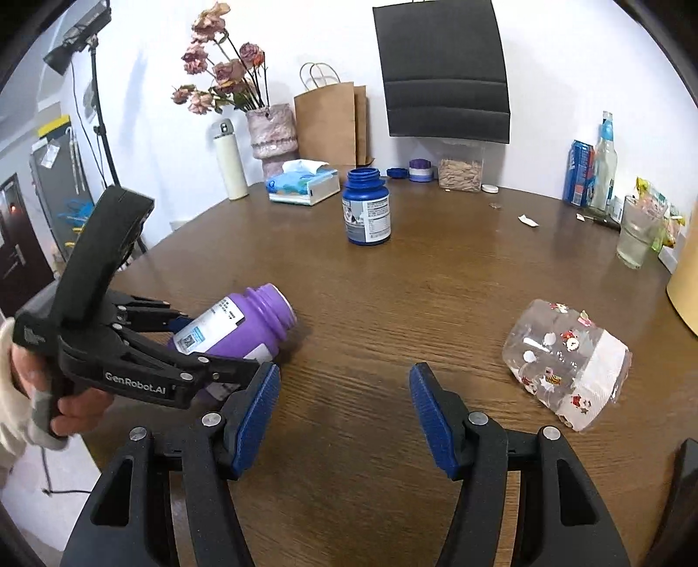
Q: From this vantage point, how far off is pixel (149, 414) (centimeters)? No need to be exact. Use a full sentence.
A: The z-distance from the camera to pixel (149, 414) is 18 centimeters.
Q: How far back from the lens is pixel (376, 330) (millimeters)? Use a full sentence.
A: From the viewpoint of this photo, pixel (376, 330) is 240 millimeters away.
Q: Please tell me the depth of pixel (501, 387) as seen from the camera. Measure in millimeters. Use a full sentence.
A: Pixel (501, 387) has a depth from the camera of 173 millimeters.
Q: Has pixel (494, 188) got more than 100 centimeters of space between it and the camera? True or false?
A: false
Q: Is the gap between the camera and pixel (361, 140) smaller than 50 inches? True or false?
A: true
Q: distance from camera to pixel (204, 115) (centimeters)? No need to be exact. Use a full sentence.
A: Relative to the camera, pixel (204, 115) sits at a depth of 72 centimeters.
